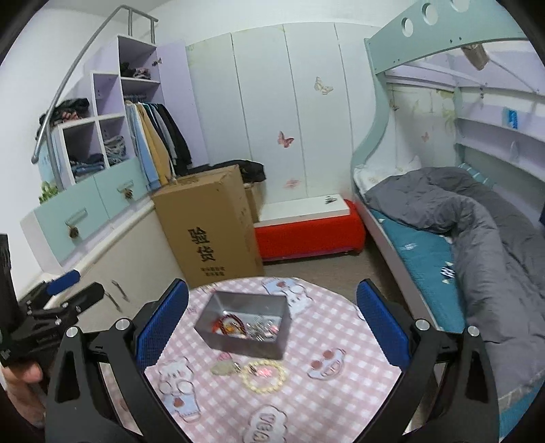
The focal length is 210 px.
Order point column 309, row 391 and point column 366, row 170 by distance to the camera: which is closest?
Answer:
point column 309, row 391
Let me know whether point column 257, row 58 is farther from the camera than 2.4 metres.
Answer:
no
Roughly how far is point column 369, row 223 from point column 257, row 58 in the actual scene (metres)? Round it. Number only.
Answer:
1.4
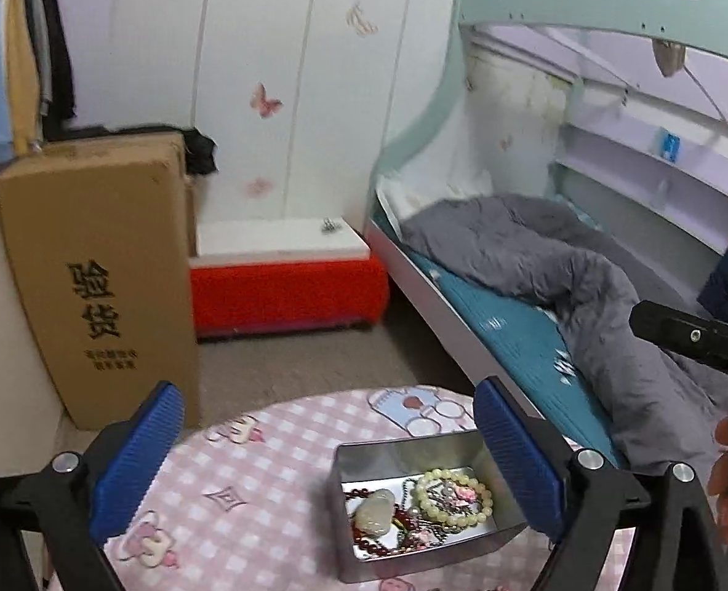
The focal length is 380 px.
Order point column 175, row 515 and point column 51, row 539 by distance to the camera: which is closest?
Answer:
point column 51, row 539
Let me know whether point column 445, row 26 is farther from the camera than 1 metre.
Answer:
yes
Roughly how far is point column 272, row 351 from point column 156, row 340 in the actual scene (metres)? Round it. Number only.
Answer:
0.6
